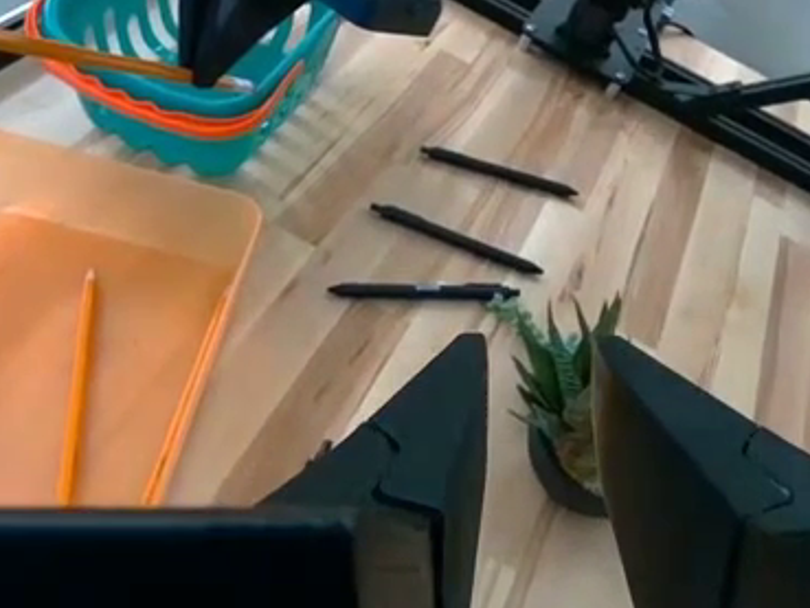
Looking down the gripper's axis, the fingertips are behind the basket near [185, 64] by 10.1 inches.
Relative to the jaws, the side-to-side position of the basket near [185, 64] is 6.2 inches left.
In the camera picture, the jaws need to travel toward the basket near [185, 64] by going up.
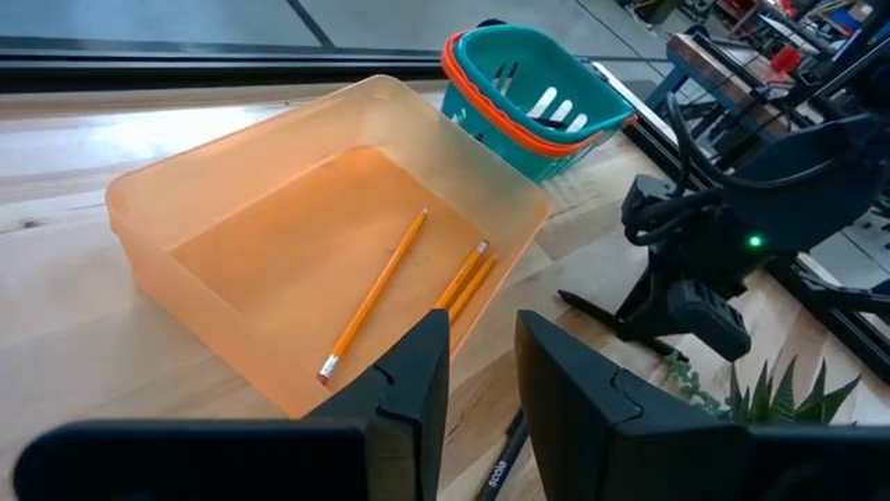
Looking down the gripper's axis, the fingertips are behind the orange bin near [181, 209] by 6.5 inches.
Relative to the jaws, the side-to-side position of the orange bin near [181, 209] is 6.7 inches left.
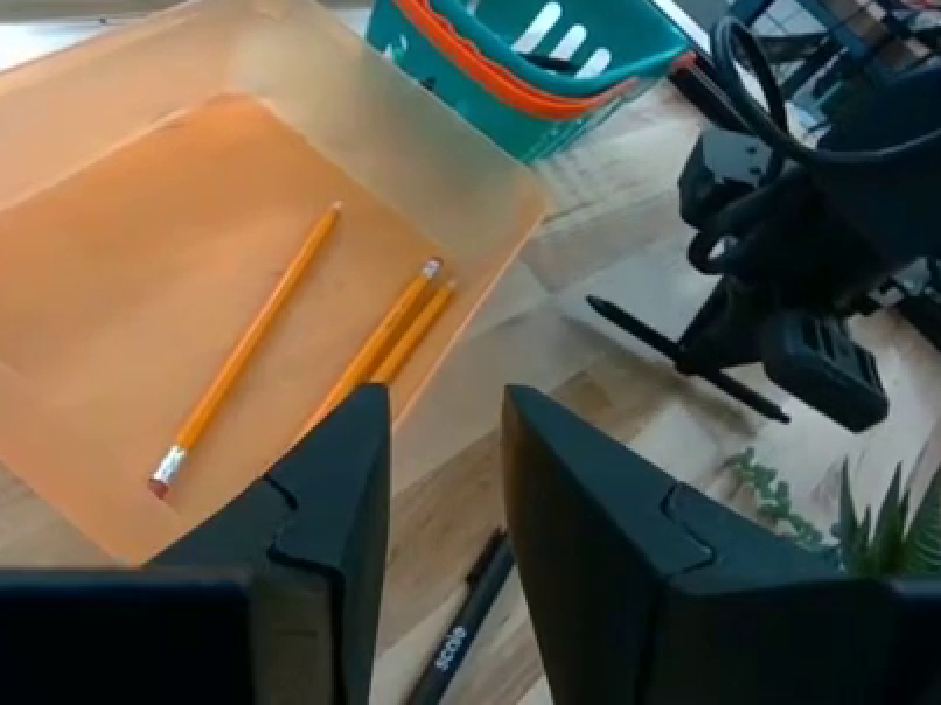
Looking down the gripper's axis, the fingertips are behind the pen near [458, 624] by 5.0 inches.
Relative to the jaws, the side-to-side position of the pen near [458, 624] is 0.6 inches right.
